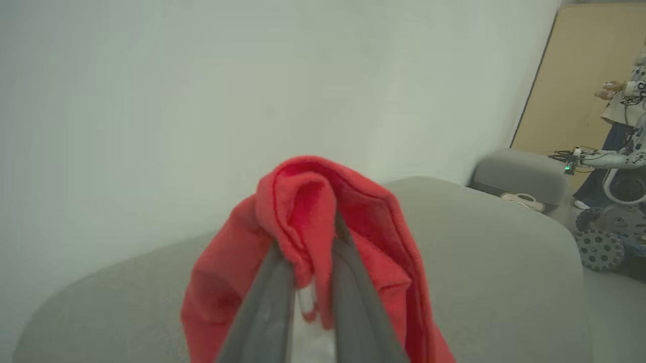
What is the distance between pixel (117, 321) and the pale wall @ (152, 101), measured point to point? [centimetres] 27.3
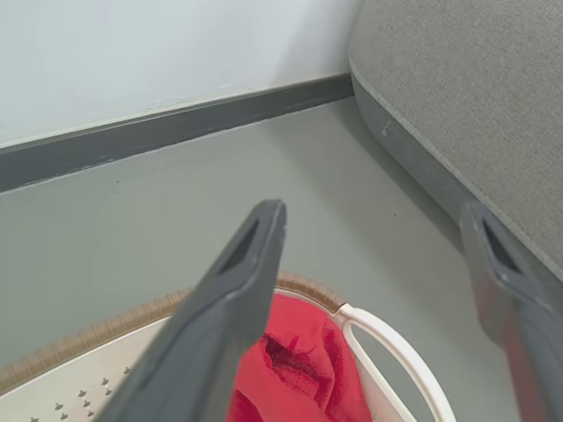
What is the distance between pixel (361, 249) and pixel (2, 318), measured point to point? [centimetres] 33.3
